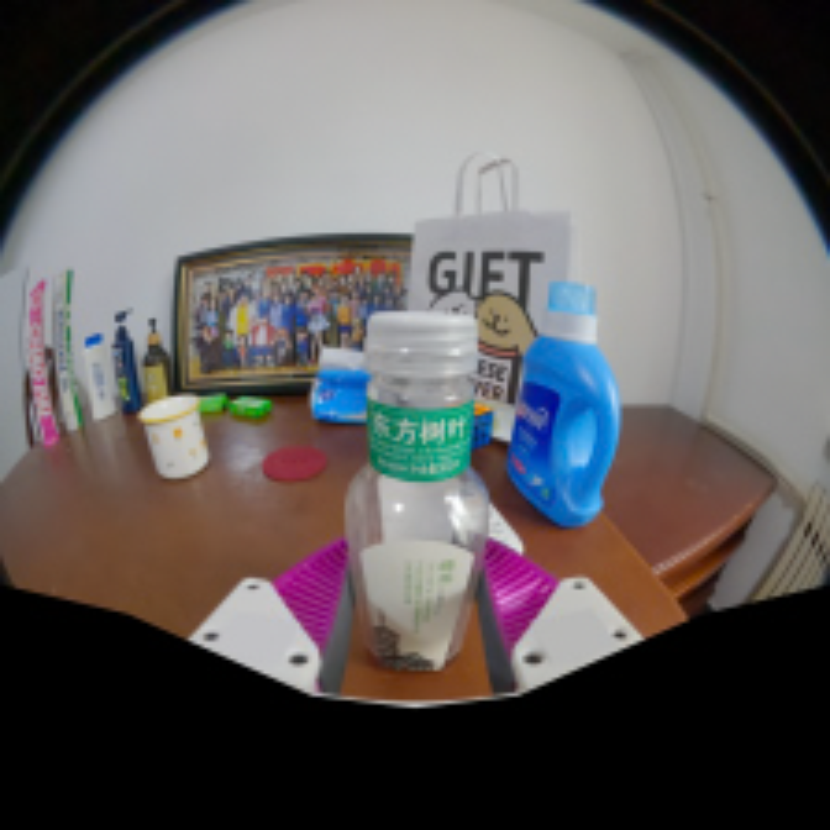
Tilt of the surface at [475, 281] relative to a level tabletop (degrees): 89°
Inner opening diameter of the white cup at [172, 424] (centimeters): 8.5 cm
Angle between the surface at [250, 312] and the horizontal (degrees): 77°
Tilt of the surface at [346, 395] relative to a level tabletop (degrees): 70°
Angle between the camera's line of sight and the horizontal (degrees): 22°
